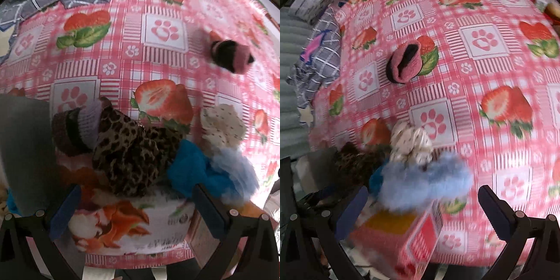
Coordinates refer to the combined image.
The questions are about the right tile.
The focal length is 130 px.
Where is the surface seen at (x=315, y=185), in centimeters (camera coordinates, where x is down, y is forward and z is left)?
(10.5, 23.4, 25.2)

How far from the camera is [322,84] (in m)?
0.331

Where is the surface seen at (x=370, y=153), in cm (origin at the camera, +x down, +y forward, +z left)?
(2.8, 25.9, 10.3)

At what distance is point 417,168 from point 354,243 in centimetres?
13.3

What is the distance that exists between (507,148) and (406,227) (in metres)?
0.179

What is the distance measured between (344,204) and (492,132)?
0.658 ft

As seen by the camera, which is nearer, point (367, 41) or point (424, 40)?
point (424, 40)

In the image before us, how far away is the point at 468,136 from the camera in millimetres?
194

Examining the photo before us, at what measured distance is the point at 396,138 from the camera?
193mm

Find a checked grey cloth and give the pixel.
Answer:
[317,58]

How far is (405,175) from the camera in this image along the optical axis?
6.40 inches

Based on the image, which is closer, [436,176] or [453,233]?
[436,176]

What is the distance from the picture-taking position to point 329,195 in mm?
211

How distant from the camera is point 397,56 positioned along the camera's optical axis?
159 millimetres

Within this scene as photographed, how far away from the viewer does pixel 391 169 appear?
0.569 feet

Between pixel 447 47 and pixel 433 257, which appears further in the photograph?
pixel 433 257

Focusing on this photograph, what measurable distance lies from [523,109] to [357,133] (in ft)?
1.074

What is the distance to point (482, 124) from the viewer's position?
183 millimetres
